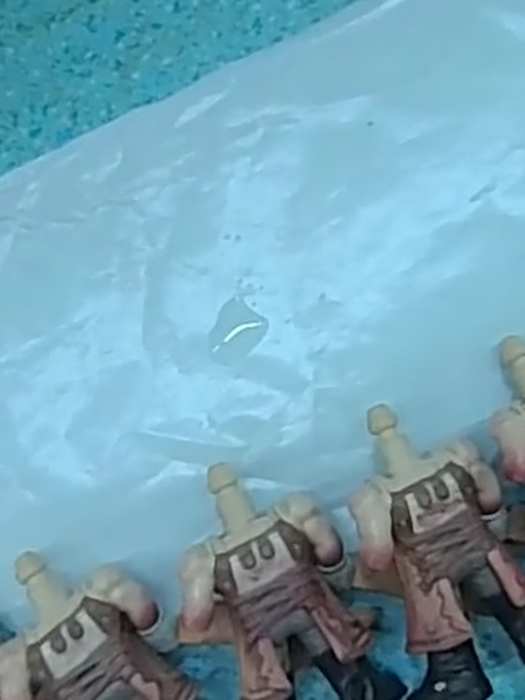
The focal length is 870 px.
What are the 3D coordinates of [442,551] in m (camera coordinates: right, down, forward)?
(0.037, 0.041, 0.182)

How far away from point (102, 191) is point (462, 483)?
0.11 metres

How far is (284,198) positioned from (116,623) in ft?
0.34

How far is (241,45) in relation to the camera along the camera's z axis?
0.695ft

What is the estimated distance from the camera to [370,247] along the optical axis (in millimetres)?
205

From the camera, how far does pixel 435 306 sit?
0.665ft

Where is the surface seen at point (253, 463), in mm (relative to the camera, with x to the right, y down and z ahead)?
(-2, 27, 211)

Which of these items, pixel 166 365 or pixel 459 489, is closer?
pixel 459 489

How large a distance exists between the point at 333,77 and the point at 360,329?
62 millimetres

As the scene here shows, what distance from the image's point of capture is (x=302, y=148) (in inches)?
8.20

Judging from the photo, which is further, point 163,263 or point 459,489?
point 163,263

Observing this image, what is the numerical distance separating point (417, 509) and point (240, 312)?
6.4 centimetres

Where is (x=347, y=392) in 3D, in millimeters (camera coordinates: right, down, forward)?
(20, 10, 207)

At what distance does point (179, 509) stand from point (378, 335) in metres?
0.06

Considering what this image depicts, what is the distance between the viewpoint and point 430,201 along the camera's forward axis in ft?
0.66

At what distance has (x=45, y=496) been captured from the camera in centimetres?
21.8

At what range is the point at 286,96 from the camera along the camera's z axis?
0.21m

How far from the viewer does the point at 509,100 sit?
0.656 ft

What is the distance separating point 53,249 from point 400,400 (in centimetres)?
9.4

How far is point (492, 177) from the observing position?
200 mm
